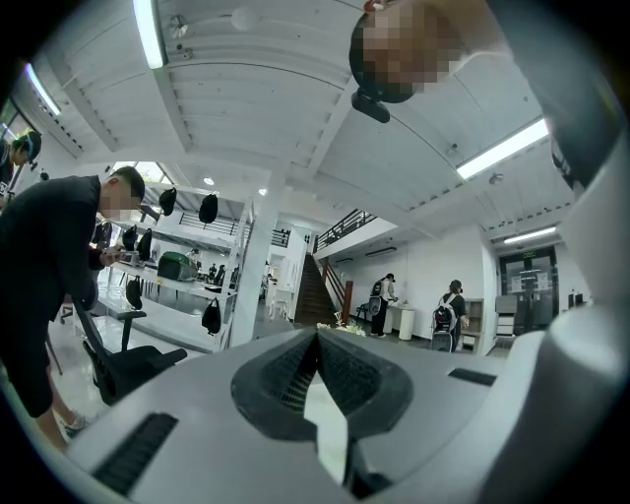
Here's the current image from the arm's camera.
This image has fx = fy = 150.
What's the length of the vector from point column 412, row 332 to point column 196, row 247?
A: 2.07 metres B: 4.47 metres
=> B
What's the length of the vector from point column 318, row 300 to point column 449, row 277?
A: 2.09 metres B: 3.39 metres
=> B
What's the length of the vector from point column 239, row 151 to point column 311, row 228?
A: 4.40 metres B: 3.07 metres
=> A
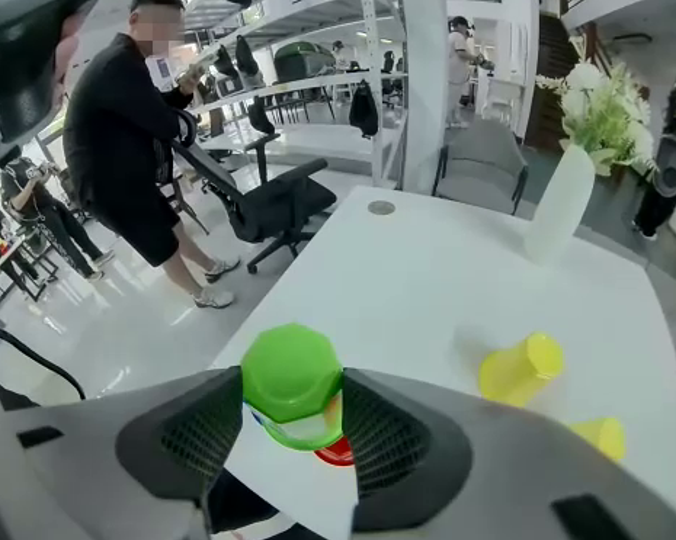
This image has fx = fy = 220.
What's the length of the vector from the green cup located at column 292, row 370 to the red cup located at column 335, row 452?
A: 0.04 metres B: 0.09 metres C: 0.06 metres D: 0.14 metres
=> B
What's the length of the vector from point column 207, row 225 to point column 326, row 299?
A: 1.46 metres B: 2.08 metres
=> B
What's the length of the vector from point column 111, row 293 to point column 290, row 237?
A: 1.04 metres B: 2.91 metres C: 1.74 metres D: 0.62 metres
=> C
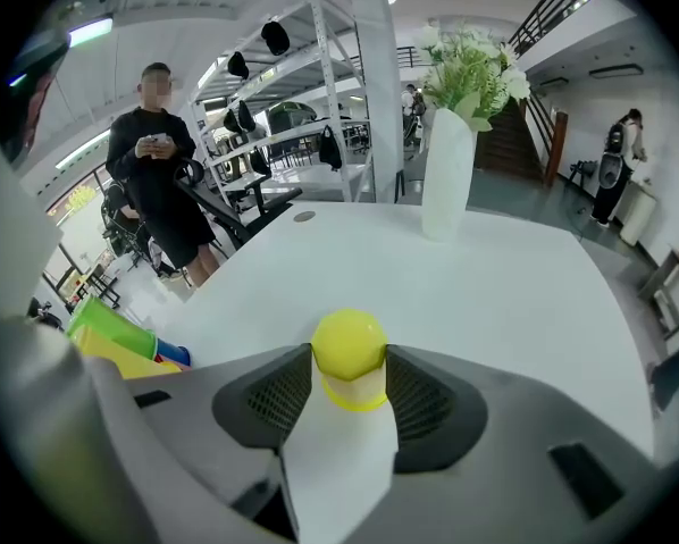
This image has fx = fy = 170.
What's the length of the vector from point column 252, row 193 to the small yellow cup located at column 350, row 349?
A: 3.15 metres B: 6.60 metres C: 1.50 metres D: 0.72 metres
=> A
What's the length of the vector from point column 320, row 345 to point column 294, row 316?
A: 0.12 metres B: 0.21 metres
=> A
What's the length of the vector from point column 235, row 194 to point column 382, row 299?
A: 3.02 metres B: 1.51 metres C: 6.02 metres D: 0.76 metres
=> A
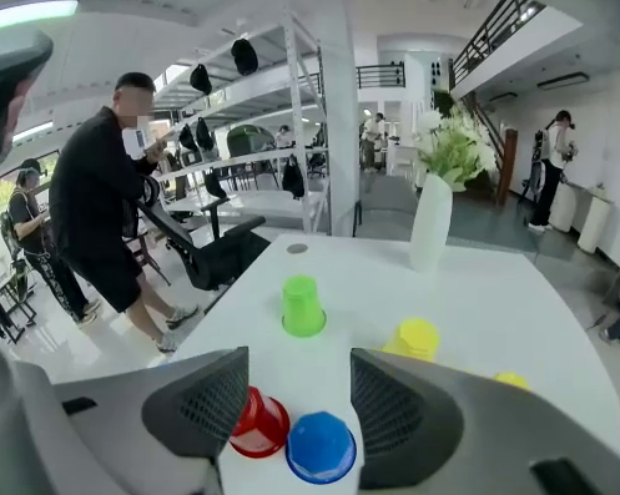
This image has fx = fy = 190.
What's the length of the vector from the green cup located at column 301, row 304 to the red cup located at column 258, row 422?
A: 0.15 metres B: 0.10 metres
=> A
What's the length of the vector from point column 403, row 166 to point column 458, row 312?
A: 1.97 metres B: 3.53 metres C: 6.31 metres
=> B
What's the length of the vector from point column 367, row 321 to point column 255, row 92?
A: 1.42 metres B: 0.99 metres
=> A
